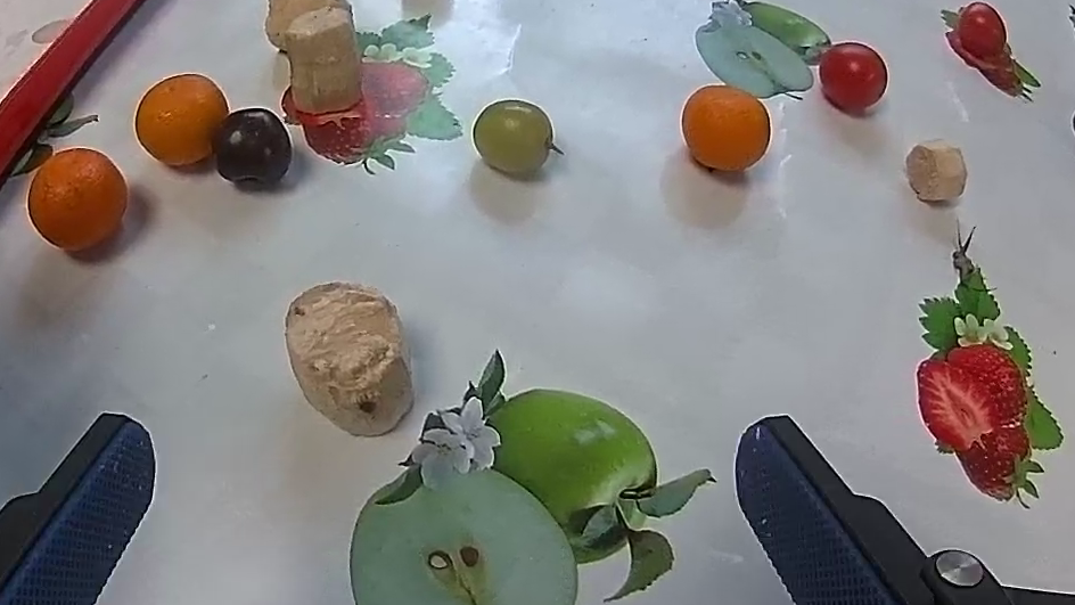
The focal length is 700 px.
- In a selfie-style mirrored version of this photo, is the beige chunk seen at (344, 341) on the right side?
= yes
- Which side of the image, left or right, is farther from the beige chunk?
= right
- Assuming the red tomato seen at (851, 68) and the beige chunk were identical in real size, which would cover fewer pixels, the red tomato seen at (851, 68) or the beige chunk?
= the red tomato
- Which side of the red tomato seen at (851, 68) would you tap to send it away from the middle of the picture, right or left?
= left
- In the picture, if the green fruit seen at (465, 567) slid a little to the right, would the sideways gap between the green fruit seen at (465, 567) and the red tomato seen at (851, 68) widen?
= no
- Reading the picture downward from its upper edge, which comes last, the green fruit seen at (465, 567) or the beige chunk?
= the green fruit
